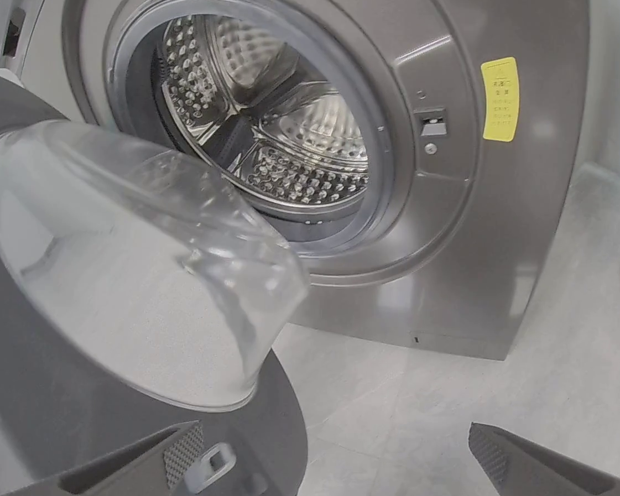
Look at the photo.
**Question:** What is the depth value of point (519,364)? Report lengths in mm. Reply in plain English.
**Answer:** It's about 422 millimeters away.

**Question:** What is the depth value of point (541,51)? Report lengths in mm. Reply in plain English.
**Answer:** It's about 111 millimeters away.

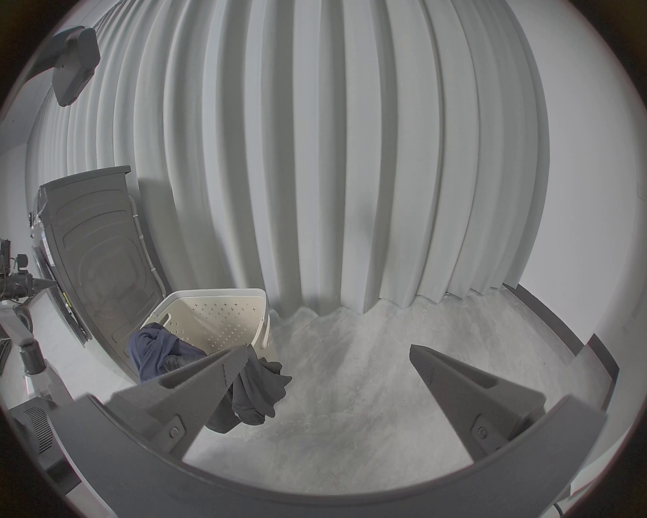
**Question:** What is the depth value of point (423,401)? Report lengths in mm. Reply in plain English.
**Answer:** It's about 464 millimeters away.

**Question:** What is the depth value of point (372,349)? Report lengths in mm. Reply in plain English.
**Answer:** It's about 700 millimeters away.

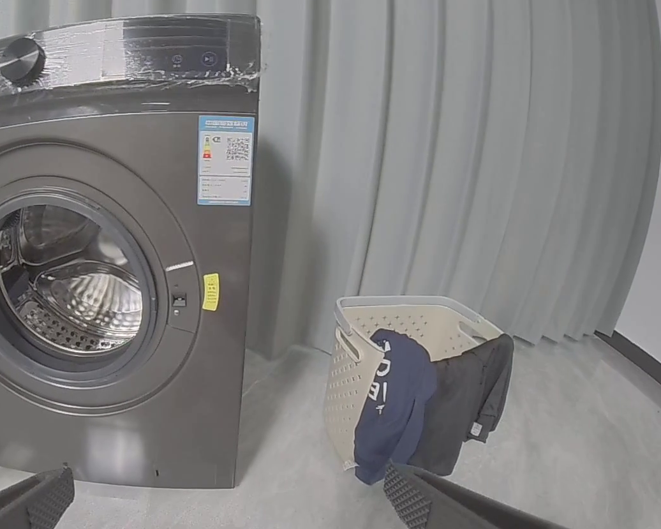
**Question:** What is the depth value of point (330,242)? Report lengths in mm. Reply in plain English.
**Answer:** It's about 1098 millimeters away.

**Question:** What is the depth value of point (413,323)? Report lengths in mm. Reply in plain English.
**Answer:** It's about 944 millimeters away.

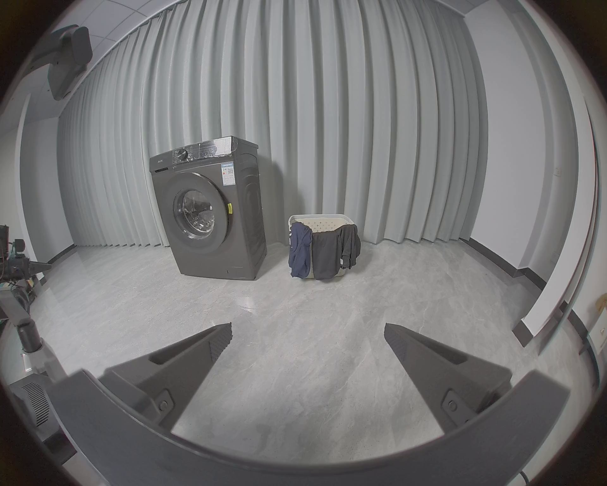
**Question:** What is the depth value of point (321,243)? Report lengths in mm. Reply in plain English.
**Answer:** It's about 898 millimeters away.

**Question:** What is the depth value of point (297,189)? Report lengths in mm. Reply in plain English.
**Answer:** It's about 1336 millimeters away.

